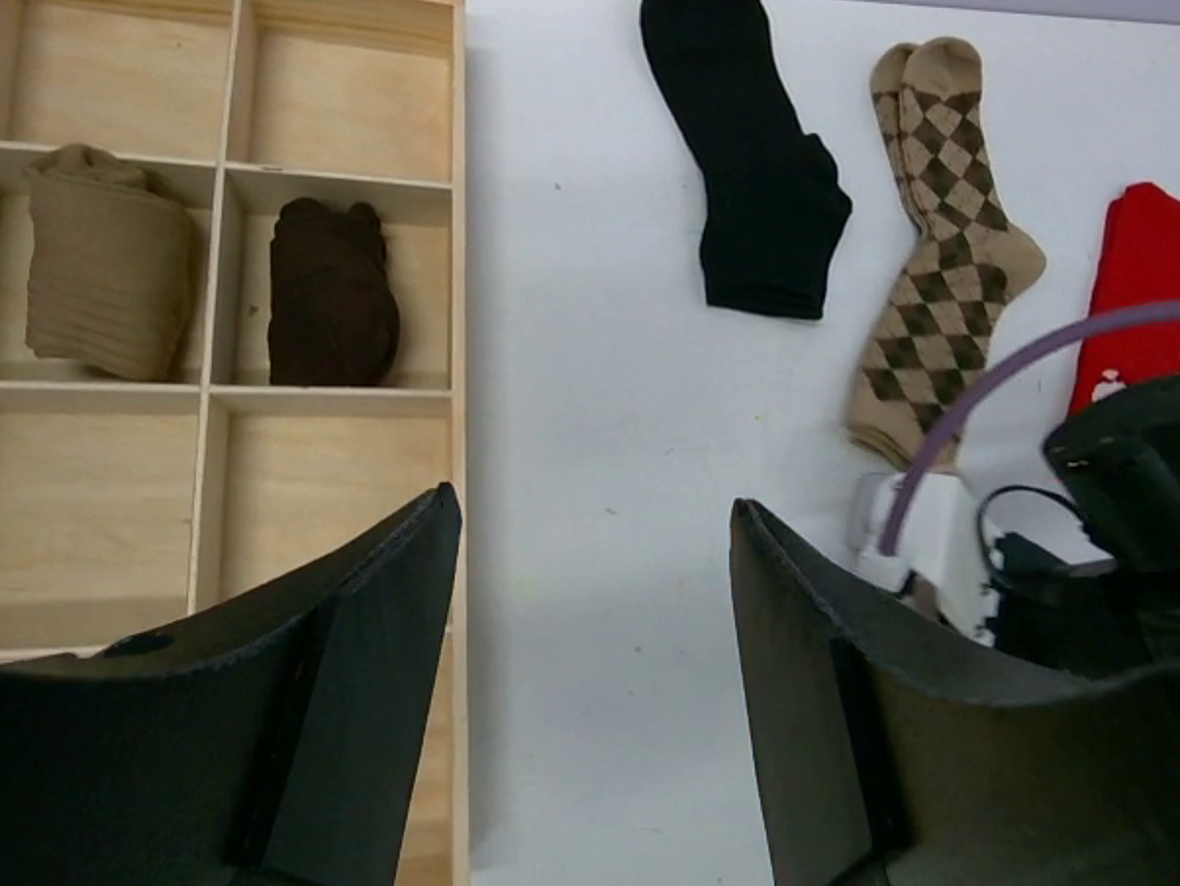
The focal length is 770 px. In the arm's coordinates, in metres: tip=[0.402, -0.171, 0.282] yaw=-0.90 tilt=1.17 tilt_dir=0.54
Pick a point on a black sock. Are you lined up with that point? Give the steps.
Black sock: pixel (755, 163)
Going straight down, the gripper lands at: (466, 583)
Error right in the image: about 0.158 m
Error up in the image: about 0.259 m
Image right, in the arm's axes = (cos(yaw), sin(yaw)) = (cos(-0.90), sin(-0.90)) = (0.622, -0.783)
Image up, in the arm's axes = (-sin(yaw), cos(yaw)) = (0.783, 0.622)
Move = error right * image right + error up * image up = 0.158 * (0.622, -0.783) + 0.259 * (0.783, 0.622) = (0.301, 0.037) m
Target = tip + move = (0.402, -0.171) + (0.301, 0.037) = (0.703, -0.134) m
Distance to move = sqrt(0.301^2 + 0.037^2) = 0.303 m
Lined up (within 0.02 m)? 0.303 >= 0.02, so no
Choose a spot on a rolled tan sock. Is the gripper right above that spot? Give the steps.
Rolled tan sock: pixel (108, 259)
Going straight down, the gripper lands at: (466, 583)
Error right in the image: about -0.166 m
Error up in the image: about 0.128 m
Image right, in the arm's axes = (cos(yaw), sin(yaw)) = (cos(-0.90), sin(-0.90)) = (0.622, -0.783)
Image up, in the arm's axes = (-sin(yaw), cos(yaw)) = (0.783, 0.622)
Move = error right * image right + error up * image up = -0.166 * (0.622, -0.783) + 0.128 * (0.783, 0.622) = (-0.003, 0.210) m
Target = tip + move = (0.402, -0.171) + (-0.003, 0.210) = (0.399, 0.039) m
Distance to move = sqrt((-0.003)^2 + 0.210^2) = 0.210 m
Lined up (within 0.02 m)? 0.210 >= 0.02, so no
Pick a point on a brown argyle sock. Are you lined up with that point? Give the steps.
Brown argyle sock: pixel (941, 240)
Going straight down, the gripper lands at: (466, 583)
Error right in the image: about 0.295 m
Error up in the image: about 0.230 m
Image right, in the arm's axes = (cos(yaw), sin(yaw)) = (cos(-0.90), sin(-0.90)) = (0.622, -0.783)
Image up, in the arm's axes = (-sin(yaw), cos(yaw)) = (0.783, 0.622)
Move = error right * image right + error up * image up = 0.295 * (0.622, -0.783) + 0.230 * (0.783, 0.622) = (0.364, -0.088) m
Target = tip + move = (0.402, -0.171) + (0.364, -0.088) = (0.766, -0.259) m
Distance to move = sqrt(0.364^2 + (-0.088)^2) = 0.374 m
Lined up (within 0.02 m)? 0.374 >= 0.02, so no
